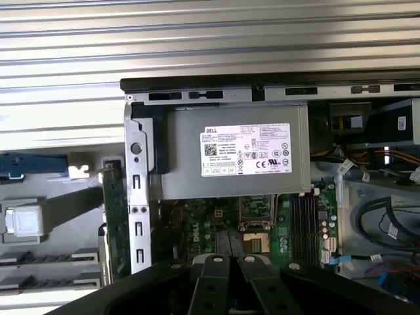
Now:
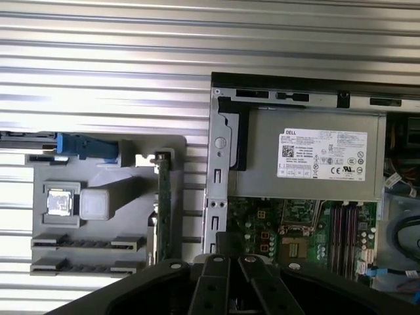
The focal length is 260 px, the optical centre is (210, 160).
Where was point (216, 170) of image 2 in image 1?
[134, 176]
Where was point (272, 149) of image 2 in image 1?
[194, 149]
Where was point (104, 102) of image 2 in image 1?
[55, 116]
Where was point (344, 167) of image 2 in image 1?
[270, 160]
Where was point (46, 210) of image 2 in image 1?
[5, 229]
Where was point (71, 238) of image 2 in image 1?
[34, 255]
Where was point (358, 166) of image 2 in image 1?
[284, 158]
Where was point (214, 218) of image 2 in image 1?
[137, 223]
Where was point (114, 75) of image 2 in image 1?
[62, 88]
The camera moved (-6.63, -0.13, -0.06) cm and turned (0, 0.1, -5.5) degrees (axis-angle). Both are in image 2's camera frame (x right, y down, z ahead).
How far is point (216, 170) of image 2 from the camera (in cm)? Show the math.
Match in image 1: (134, 176)
Lens distortion: small
Without the rotation = (134, 176) rotated by (0, -0.1, 5.5) degrees = (132, 169)
Shift in x = 132 - 216 = -84 px
Pixels from centre = 132 - 210 = -78 px
Depth = (focal length * move right - pixels from centre * move ahead) / shift = (260 * (-6.63) - (-78) * (-0.06)) / (-84) = (-1723.8 - 4.68) / (-84) = -1728.48 / (-84) = 20.6 cm
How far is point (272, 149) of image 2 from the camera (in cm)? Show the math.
Match in image 1: (194, 149)
Lens distortion: small
Without the rotation = (194, 149) rotated by (0, -0.1, 5.5) degrees = (195, 147)
Shift in x = 195 - 272 = -77 px
Pixels from centre = 195 - 210 = -15 px
Depth = (focal length * move right - pixels from centre * move ahead) / shift = (260 * (-6.63) - (-15) * (-0.06)) / (-77) = (-1723.8 - 0.9) / (-77) = -1724.7 / (-77) = 22.4 cm
